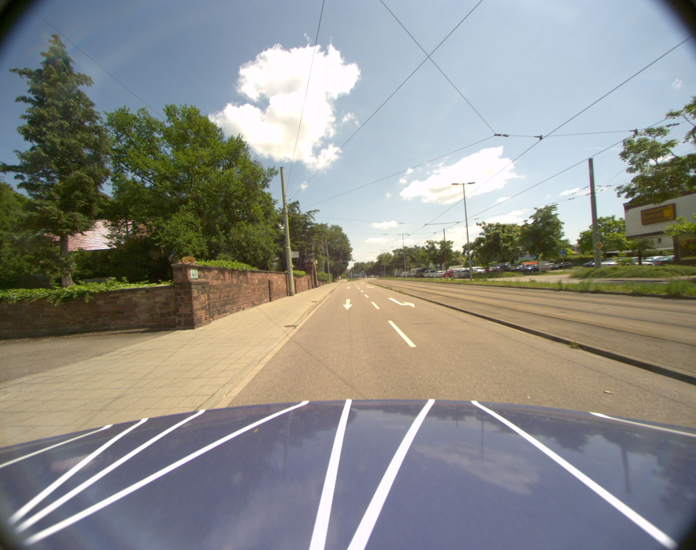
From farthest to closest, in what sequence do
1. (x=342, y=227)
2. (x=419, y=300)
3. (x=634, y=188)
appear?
(x=342, y=227), (x=634, y=188), (x=419, y=300)

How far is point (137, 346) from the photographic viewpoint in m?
6.55

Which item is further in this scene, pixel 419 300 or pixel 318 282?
pixel 318 282

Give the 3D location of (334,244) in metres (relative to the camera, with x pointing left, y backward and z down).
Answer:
(4.34, -70.07, -9.44)

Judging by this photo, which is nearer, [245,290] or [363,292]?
[245,290]

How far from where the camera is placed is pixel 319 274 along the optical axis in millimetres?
38296

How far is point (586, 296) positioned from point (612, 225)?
49.9m

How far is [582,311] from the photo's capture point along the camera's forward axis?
782 cm

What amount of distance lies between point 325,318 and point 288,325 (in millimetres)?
1659

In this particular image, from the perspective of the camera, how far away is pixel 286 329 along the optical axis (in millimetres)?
7856

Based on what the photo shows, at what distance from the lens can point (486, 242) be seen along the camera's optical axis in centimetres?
3772

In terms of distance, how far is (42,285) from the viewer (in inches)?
364

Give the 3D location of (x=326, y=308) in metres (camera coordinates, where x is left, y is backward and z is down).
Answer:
(1.16, -12.63, 1.61)

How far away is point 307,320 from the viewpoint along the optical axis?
9.52 metres

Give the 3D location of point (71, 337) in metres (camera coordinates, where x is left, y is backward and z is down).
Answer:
(9.15, -8.03, 1.95)

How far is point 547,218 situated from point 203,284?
4343 centimetres

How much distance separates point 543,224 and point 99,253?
2299 inches

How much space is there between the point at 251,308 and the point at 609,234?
59.4 metres

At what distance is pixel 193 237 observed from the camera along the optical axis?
1872 centimetres

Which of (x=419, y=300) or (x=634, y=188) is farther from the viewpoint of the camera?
(x=634, y=188)

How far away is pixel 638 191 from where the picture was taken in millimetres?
14864

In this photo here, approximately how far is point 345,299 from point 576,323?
40.5 feet

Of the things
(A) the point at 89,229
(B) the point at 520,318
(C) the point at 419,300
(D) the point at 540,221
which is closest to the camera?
(B) the point at 520,318
